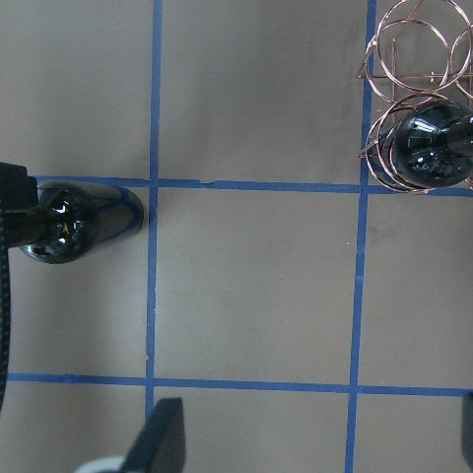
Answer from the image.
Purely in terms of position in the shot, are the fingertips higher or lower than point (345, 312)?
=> lower
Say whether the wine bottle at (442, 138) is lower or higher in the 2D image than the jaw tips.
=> higher
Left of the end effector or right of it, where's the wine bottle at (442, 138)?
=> right
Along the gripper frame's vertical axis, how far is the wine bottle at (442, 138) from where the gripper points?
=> 11.4 cm up
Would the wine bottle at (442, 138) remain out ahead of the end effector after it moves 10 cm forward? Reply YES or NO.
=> YES
